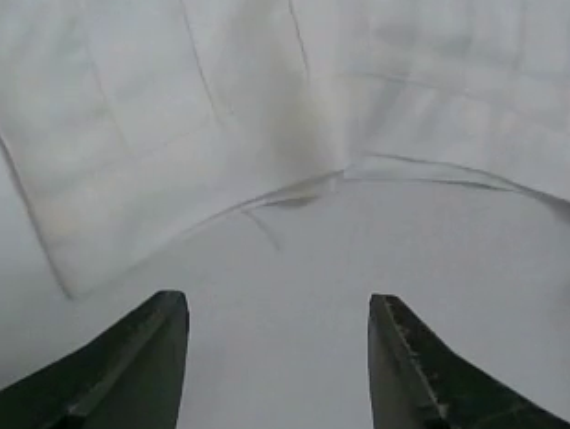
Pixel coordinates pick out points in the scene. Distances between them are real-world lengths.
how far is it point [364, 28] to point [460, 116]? 2.6 inches.
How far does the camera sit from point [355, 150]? 11.6 inches.
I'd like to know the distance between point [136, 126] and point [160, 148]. 0.4 inches.
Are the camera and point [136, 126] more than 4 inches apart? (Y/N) Y.
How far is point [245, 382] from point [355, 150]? 4.0 inches.
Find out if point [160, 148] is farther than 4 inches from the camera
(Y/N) Y.
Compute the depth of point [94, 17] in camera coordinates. 9.2 inches.
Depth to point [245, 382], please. 10.8 inches.
